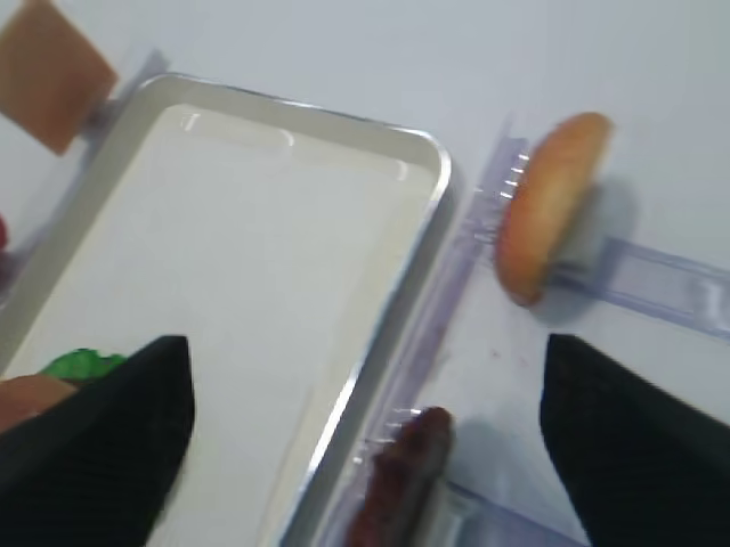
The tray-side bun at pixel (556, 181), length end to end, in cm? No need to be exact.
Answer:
9 cm
